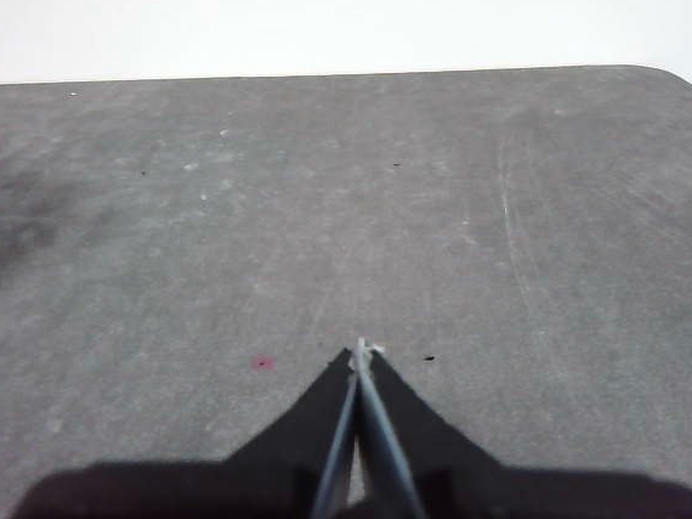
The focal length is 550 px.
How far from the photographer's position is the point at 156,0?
67.6 cm

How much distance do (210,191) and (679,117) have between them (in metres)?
0.491

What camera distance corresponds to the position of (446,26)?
69.3 cm

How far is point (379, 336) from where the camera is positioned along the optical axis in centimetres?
31.2

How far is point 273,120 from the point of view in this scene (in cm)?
59.7

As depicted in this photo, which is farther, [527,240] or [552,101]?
[552,101]

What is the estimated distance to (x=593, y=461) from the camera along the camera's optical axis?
241mm

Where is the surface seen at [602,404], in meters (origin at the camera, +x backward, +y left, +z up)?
(-0.266, -0.126, -0.071)

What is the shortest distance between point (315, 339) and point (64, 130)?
42.9 centimetres

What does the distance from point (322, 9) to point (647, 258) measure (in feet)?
1.643

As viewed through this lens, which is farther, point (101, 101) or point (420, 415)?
point (101, 101)

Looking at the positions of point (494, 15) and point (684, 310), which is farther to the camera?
point (494, 15)

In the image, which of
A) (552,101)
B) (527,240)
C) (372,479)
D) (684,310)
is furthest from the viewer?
(552,101)

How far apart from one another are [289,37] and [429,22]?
7.01 inches

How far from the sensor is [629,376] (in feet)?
0.919

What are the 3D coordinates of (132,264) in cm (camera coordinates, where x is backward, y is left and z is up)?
(-37.8, 14.4, -0.3)

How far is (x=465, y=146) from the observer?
0.527m

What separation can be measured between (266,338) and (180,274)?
0.299ft

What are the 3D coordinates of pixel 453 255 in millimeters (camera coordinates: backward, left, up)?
(-376, -74, 3)

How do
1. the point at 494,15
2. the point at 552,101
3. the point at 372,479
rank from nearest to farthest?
the point at 372,479 < the point at 552,101 < the point at 494,15

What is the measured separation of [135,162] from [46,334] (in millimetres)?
237

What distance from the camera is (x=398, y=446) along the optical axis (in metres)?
0.084

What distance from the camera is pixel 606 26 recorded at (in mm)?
692
